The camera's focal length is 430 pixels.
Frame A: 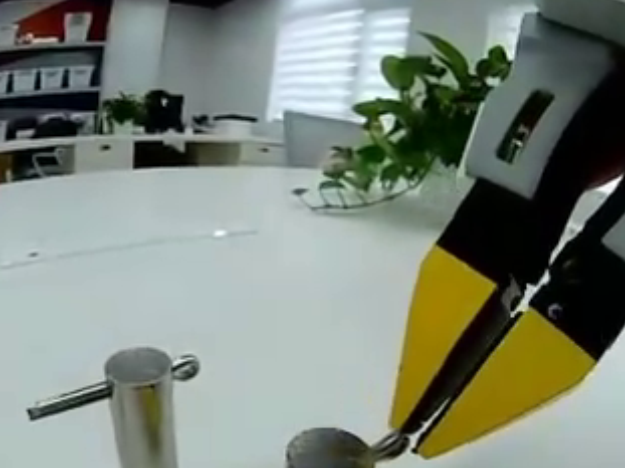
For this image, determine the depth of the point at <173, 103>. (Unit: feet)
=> approx. 11.6 feet
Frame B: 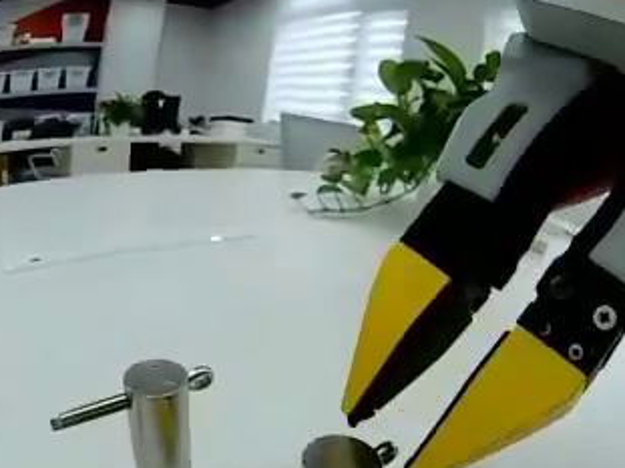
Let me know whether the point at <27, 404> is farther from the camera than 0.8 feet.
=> no
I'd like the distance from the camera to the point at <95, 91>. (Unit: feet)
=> approx. 14.4 feet
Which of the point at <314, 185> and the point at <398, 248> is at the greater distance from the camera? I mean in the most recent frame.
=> the point at <314, 185>
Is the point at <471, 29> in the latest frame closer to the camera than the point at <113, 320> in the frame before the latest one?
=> no
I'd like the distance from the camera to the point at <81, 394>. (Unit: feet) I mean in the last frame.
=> approx. 0.6 feet
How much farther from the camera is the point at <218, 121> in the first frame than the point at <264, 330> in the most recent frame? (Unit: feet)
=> 11.2 feet
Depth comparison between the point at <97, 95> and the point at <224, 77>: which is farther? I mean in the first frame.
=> the point at <224, 77>
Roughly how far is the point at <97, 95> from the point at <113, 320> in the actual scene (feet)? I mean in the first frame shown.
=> approx. 16.8 feet
